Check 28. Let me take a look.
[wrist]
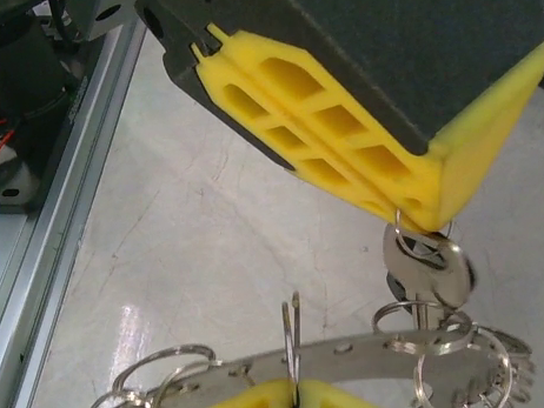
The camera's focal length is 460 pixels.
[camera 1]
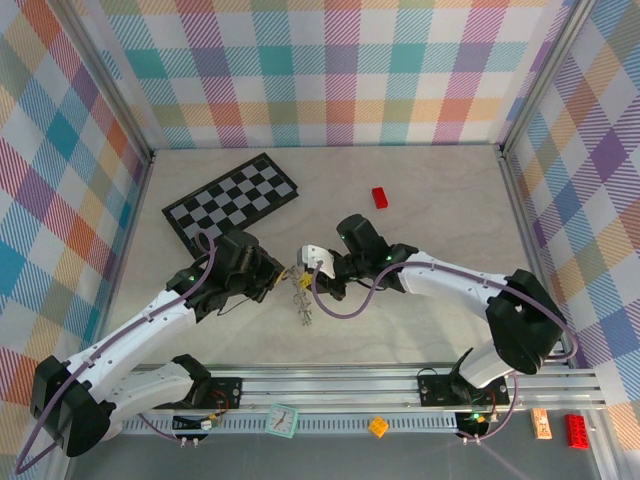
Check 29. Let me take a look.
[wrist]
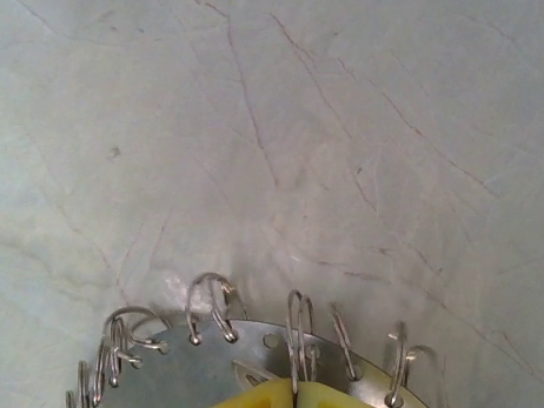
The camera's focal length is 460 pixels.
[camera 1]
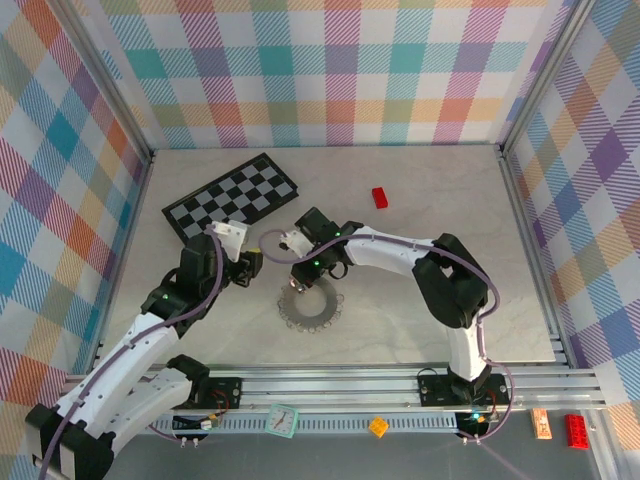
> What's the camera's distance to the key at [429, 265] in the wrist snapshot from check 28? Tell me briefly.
Close to 11.1 cm.
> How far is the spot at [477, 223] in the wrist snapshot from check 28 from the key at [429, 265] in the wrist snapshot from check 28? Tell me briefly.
About 19.1 cm.
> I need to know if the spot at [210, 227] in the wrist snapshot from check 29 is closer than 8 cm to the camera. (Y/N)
N
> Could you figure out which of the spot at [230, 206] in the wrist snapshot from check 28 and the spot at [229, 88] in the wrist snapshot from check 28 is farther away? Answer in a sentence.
The spot at [230, 206] in the wrist snapshot from check 28 is further.
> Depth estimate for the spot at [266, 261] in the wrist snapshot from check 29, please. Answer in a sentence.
It's roughly 14.5 cm from the lens.
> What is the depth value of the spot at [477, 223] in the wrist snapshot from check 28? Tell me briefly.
Close to 28.1 cm.
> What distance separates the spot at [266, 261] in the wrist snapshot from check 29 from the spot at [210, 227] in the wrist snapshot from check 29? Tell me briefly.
Best guess: 2.3 cm.
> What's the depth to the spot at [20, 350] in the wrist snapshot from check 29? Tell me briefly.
Somewhere near 17.5 cm.
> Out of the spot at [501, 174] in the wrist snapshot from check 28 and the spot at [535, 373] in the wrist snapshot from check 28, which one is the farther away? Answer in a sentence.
The spot at [501, 174] in the wrist snapshot from check 28 is more distant.
